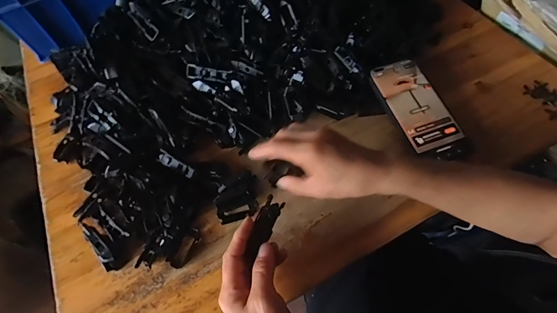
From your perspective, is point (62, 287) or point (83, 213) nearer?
point (62, 287)

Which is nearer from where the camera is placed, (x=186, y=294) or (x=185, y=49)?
(x=186, y=294)

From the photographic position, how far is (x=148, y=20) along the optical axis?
1.557 ft

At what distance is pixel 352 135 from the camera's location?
437mm

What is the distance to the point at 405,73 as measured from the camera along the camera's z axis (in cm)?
44.4

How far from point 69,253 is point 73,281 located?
3.7 centimetres

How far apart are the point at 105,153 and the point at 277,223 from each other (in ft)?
0.788

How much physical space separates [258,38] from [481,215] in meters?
0.351

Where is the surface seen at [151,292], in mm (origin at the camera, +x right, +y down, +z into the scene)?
(-144, 155, 353)

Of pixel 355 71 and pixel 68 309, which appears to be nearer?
pixel 68 309

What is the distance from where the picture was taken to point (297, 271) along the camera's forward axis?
1.160 ft

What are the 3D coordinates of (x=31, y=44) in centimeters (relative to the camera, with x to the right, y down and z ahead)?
(-41.5, -18.8, 52.3)

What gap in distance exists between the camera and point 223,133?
1.434 ft

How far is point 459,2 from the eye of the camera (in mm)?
552

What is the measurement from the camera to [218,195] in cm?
38.5

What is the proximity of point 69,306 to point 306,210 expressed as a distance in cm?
29.2

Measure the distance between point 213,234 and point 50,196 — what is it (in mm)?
241

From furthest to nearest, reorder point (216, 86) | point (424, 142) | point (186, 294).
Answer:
point (216, 86), point (424, 142), point (186, 294)

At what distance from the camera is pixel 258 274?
281 mm

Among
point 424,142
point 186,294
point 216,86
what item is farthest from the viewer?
point 216,86

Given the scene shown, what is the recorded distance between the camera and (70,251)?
1.261 ft

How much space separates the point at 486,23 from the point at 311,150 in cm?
46.0

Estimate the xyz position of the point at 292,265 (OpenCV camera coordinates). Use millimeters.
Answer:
(16, 125, 355)
